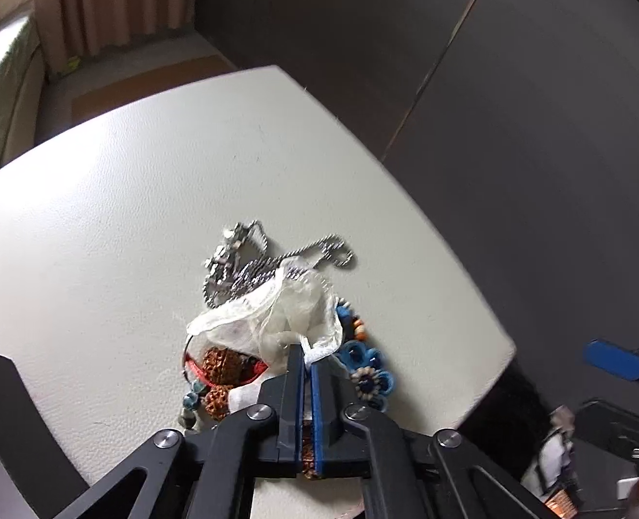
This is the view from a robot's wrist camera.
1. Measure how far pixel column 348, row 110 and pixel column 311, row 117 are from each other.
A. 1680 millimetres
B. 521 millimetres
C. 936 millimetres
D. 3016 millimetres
B. 521 millimetres
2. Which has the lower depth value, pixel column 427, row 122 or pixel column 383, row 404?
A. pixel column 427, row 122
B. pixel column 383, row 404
B. pixel column 383, row 404
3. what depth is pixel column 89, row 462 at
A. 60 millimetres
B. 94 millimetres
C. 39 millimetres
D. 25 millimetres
B. 94 millimetres
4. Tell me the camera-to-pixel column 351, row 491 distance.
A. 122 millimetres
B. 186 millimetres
A. 122 millimetres
